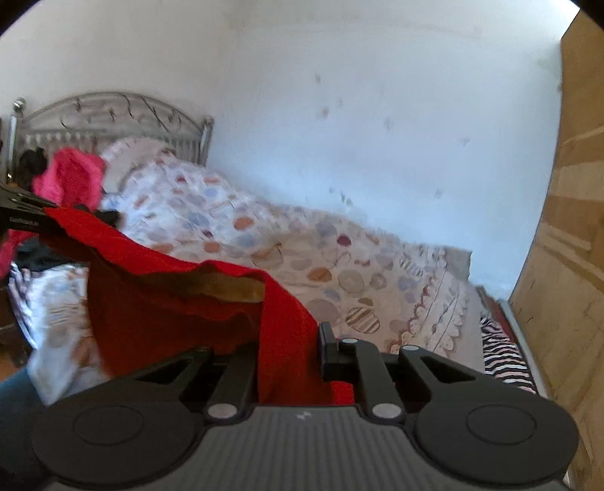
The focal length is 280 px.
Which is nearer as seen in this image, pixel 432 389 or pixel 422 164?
pixel 432 389

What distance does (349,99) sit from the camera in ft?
4.78

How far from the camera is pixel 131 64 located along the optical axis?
1.13 m

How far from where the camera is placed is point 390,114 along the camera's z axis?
54.24 inches

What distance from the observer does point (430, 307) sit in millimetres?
659

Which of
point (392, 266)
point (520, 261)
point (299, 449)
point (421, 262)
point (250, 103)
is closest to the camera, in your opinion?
point (299, 449)

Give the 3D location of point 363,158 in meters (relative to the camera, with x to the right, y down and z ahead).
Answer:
(0.335, -0.606, 1.511)

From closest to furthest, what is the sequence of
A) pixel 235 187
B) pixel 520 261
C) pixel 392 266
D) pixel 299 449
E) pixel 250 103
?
pixel 299 449
pixel 392 266
pixel 235 187
pixel 520 261
pixel 250 103

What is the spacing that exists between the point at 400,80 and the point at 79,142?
1.86 meters

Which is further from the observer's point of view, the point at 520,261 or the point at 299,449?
the point at 520,261

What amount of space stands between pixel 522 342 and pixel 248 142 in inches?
78.55

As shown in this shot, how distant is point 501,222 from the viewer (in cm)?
123.1

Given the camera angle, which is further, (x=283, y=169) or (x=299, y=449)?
(x=283, y=169)

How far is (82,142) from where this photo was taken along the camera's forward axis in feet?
3.56

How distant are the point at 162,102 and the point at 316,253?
5.236 ft

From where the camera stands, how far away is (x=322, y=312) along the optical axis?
0.59 meters

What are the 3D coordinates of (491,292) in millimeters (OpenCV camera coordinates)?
(1057, 163, 1326)

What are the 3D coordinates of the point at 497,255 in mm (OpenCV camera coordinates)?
(1057, -45, 1274)

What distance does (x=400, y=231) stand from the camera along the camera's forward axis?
1513 millimetres

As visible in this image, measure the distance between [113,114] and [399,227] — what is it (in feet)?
6.00

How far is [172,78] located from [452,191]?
6.305 ft

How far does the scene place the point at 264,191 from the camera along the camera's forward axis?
73.09 inches

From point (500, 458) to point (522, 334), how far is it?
129.8 centimetres
